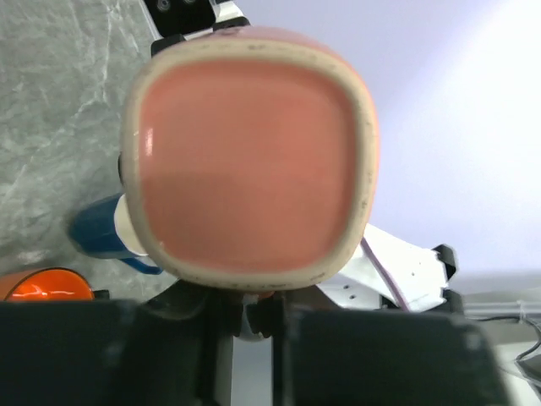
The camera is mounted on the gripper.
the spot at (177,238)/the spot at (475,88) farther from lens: the spot at (475,88)
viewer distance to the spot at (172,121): 8 cm
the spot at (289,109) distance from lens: 8 cm
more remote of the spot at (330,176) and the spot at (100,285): the spot at (100,285)
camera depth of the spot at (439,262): 38 cm
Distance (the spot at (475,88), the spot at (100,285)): 66 cm
